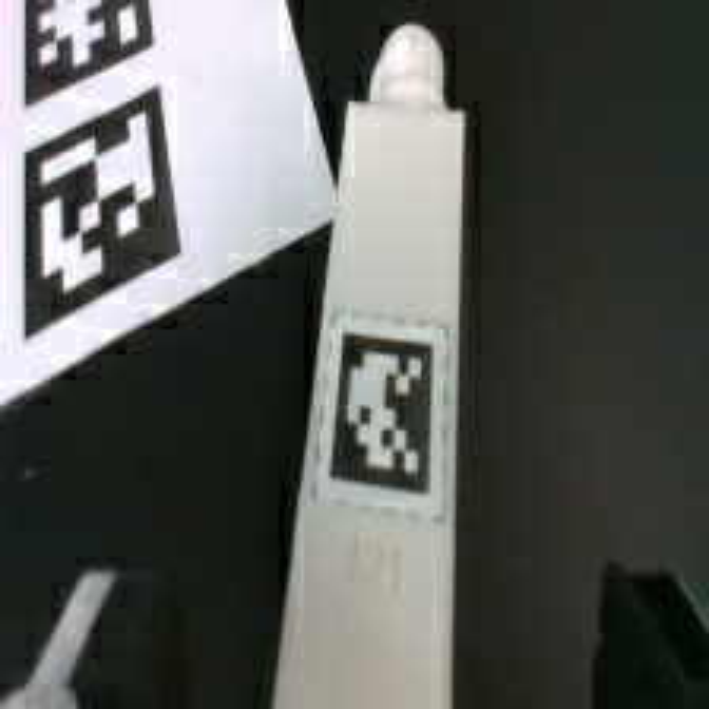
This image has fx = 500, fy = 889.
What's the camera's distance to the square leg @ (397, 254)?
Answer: 0.12 m, roughly.
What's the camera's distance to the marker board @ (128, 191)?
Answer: 0.17 m, roughly.
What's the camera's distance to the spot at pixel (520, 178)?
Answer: 0.16 m, roughly.
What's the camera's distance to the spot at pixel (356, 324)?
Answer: 0.11 m, roughly.
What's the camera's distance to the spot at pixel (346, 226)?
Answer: 0.12 m, roughly.
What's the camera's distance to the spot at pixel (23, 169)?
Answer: 0.17 m, roughly.
